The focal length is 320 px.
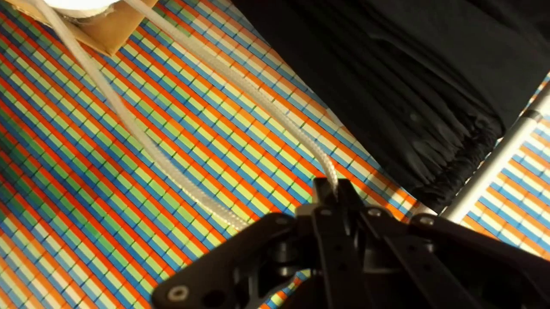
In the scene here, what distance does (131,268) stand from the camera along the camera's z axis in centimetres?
66.1

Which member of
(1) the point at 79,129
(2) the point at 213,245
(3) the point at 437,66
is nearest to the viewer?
(3) the point at 437,66

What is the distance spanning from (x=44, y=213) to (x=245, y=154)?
469 mm

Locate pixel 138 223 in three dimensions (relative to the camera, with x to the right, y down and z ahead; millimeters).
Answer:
(-296, 146, 679)

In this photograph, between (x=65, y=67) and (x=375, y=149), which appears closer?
(x=375, y=149)

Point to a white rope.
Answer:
(279, 115)

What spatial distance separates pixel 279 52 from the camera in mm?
673

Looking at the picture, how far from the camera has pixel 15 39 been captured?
801 mm

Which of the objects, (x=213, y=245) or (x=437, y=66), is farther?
(x=213, y=245)

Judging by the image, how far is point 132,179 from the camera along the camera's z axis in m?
0.700

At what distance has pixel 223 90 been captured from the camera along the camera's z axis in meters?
0.726

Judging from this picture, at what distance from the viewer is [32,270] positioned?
679 mm

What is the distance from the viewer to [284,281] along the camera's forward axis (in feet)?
0.399

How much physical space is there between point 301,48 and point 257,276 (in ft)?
1.951

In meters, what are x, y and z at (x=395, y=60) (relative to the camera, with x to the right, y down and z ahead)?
(0.225, -0.182, 0.594)

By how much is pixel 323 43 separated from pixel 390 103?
0.175m

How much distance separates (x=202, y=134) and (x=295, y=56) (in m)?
0.267

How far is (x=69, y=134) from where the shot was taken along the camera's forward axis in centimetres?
73.6
